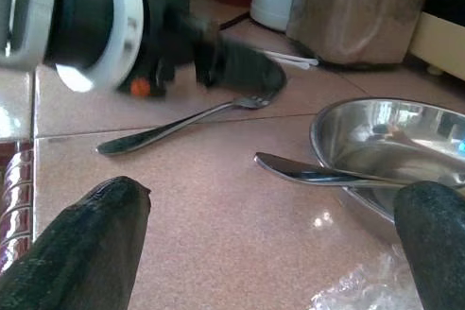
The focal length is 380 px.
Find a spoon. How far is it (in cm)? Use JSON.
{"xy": [133, 142], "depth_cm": 24.1}
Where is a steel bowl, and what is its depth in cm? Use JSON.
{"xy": [383, 137], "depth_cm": 26.7}
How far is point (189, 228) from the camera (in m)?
0.19
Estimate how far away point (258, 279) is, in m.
0.17
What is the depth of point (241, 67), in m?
0.24
